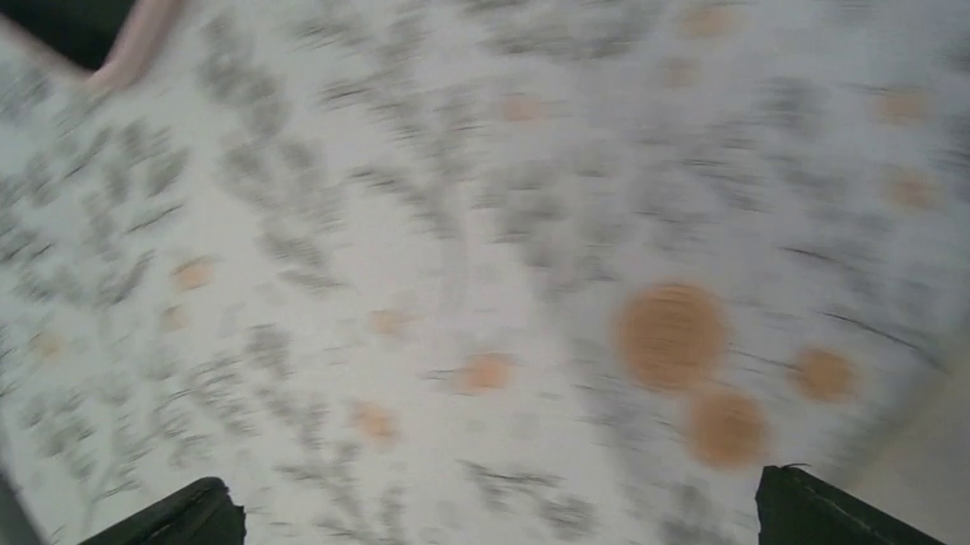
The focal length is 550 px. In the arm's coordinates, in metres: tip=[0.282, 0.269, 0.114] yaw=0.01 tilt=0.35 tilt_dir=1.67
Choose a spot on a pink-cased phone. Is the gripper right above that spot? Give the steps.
Pink-cased phone: at (145, 31)
Where the gripper would land: (515, 377)
Error right in the picture ≈ -0.126 m
Error up in the picture ≈ 0.123 m
Picture right, in the arm's axes = (cos(yaw), sin(yaw)) = (cos(0.01), sin(0.01)) = (1.000, 0.010)
Picture up, in the arm's axes = (-sin(yaw), cos(yaw)) = (-0.010, 1.000)
Move = error right × picture right + error up × picture up = -0.126 × (1.000, 0.010) + 0.123 × (-0.010, 1.000) = (-0.127, 0.122) m
Target = tip + move = (0.282, 0.269) + (-0.127, 0.122) = (0.155, 0.391) m
Distance to move = √((-0.127)² + 0.122²) = 0.176 m
Lined up (within 0.02 m)? 0.176 ≥ 0.02, so no
